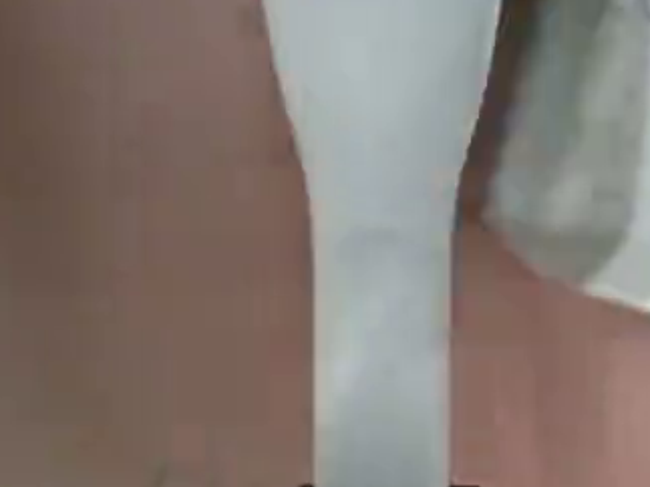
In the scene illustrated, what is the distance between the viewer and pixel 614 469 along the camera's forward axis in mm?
257

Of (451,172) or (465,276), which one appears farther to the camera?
(465,276)

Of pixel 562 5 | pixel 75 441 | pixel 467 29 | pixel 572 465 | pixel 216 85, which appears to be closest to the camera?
pixel 467 29

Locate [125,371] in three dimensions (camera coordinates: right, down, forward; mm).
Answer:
(-66, 43, 271)

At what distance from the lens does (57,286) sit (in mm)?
261

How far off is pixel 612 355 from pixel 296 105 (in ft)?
0.511

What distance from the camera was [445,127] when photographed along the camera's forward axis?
0.132m

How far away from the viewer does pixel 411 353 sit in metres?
0.134

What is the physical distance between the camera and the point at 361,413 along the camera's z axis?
0.446 ft

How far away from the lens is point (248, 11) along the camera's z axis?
21.4 cm

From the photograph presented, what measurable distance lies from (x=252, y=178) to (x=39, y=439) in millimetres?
132

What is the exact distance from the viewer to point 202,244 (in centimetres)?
24.6

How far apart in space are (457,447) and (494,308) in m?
0.055

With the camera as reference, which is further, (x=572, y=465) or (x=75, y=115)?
(x=572, y=465)

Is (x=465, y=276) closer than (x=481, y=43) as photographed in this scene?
No

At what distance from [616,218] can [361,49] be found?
10.6 cm

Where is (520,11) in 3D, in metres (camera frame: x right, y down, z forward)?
(0.049, -0.058, 0.192)

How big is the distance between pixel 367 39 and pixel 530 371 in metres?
0.151

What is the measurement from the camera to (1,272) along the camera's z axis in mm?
263

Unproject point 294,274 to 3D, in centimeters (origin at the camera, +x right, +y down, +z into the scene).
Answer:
(-0.9, 1.0, 24.4)

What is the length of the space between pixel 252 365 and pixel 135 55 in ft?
0.335

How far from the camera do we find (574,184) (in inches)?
8.22

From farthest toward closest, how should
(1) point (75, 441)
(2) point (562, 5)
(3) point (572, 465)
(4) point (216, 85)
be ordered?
(1) point (75, 441) > (3) point (572, 465) > (4) point (216, 85) > (2) point (562, 5)
